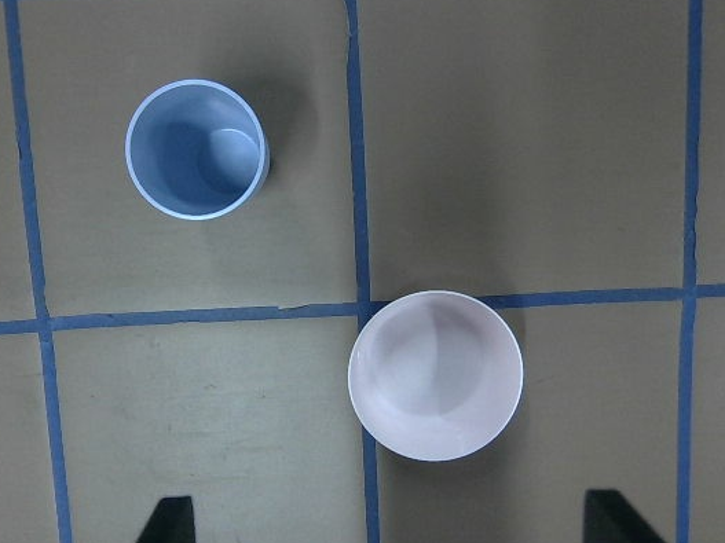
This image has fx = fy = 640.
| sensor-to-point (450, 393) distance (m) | 0.482 |
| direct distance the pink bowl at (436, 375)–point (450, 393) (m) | 0.017 |
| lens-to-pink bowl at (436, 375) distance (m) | 0.481 |
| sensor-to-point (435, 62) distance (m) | 0.459 |
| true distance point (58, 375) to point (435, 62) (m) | 0.364 |
